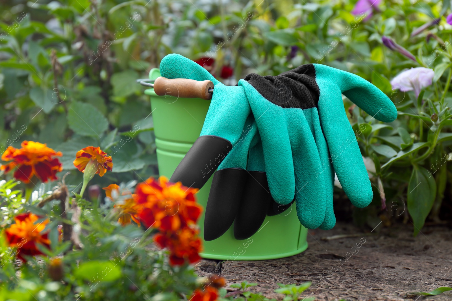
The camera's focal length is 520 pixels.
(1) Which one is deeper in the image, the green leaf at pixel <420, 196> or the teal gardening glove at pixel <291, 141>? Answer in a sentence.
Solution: Comparing how far the teal gardening glove at pixel <291, 141> and the green leaf at pixel <420, 196> are from the camera, the farther is the green leaf.
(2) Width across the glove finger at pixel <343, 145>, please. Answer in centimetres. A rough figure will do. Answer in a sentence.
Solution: The estimated width of the glove finger at pixel <343, 145> is 3 cm.
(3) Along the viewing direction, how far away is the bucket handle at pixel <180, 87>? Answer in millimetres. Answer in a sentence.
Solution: Relative to the camera, the bucket handle at pixel <180, 87> sits at a depth of 483 mm.
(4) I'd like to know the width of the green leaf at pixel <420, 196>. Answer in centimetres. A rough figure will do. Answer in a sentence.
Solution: The real-world width of the green leaf at pixel <420, 196> is close to 3 cm.
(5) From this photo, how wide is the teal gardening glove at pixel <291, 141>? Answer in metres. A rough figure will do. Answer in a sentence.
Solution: The true width of the teal gardening glove at pixel <291, 141> is 0.15 m.
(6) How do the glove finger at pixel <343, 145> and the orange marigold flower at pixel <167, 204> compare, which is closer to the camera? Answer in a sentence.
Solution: Depth-wise, of the glove finger at pixel <343, 145> and the orange marigold flower at pixel <167, 204>, the nearer is the orange marigold flower.
